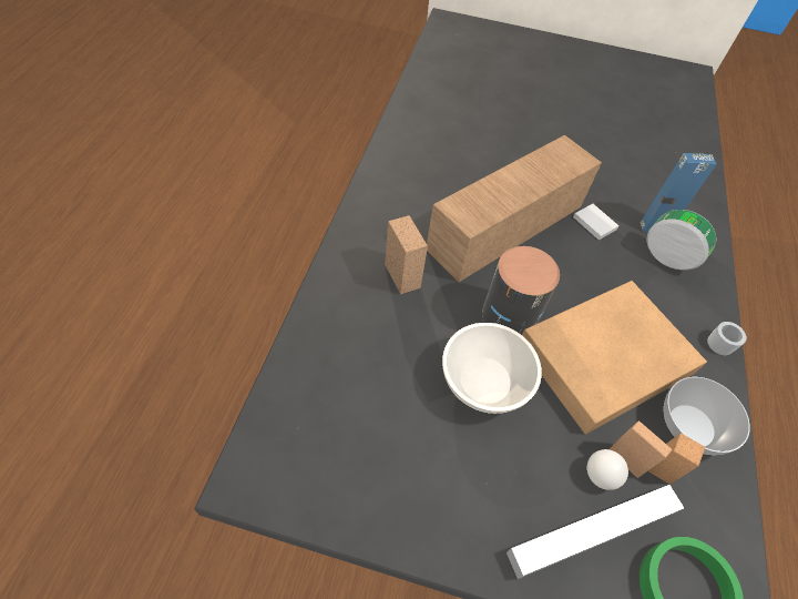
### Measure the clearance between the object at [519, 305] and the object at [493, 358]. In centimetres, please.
1

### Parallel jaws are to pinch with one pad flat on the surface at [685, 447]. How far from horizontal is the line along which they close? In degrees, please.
90

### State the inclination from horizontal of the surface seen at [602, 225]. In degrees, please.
1

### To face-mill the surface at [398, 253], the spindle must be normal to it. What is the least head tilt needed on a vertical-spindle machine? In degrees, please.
90

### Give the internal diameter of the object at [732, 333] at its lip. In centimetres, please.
3

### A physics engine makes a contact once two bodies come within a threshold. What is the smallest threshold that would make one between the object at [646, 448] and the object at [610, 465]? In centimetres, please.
1

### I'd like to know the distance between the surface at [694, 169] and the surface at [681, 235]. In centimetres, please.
9

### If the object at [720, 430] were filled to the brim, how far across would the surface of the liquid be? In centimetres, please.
9

